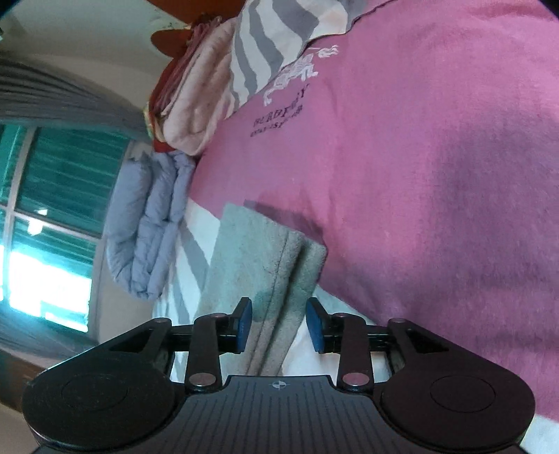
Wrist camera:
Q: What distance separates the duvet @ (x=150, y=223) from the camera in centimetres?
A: 79.9
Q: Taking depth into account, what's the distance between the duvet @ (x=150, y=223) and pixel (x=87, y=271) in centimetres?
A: 262.9
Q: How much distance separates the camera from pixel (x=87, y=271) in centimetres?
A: 254.7
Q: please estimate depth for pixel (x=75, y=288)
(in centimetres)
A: 247.3
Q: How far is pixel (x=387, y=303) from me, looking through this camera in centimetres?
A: 10.1
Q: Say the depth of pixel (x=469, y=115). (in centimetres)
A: 7.9
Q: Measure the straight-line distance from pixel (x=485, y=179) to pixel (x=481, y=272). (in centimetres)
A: 3.4
